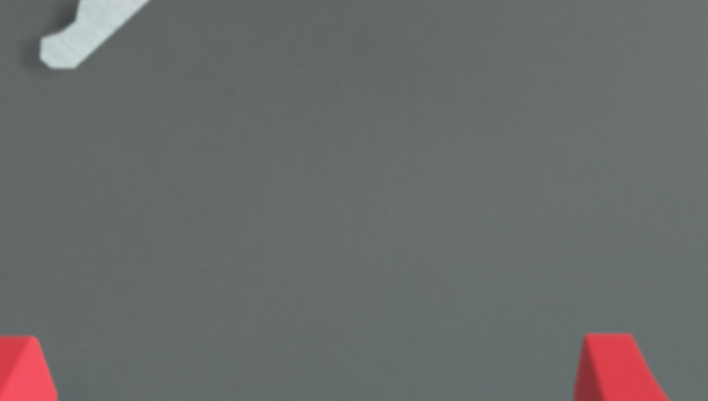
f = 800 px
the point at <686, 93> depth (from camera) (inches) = 5
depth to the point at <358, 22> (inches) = 5
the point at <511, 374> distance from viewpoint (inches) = 7
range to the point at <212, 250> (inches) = 6
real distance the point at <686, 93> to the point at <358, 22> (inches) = 2
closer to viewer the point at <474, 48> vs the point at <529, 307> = point at <474, 48>
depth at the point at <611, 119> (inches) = 6
